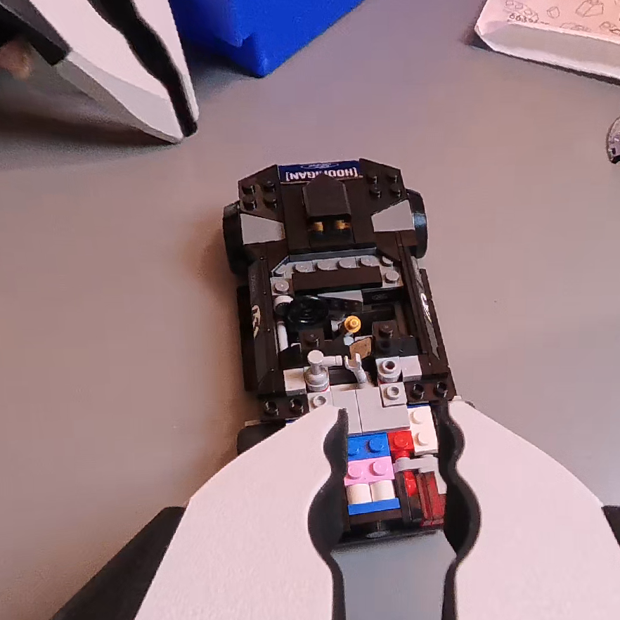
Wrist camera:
The distance from the camera to the spot at (114, 365) is 9.1 in.
The z-distance from the camera to the spot at (23, 309) is 9.8 in.
Seen from the camera, the spot at (571, 98) lies further off than the spot at (502, 411) by about 4.3 in.
Measured from the camera, the spot at (213, 324) is 9.4 in away.
The Euclidean distance from the spot at (213, 324) to the spot at (502, 411) measures 4.7 in.
From the lens, the spot at (268, 96) is about 12.8 in away.
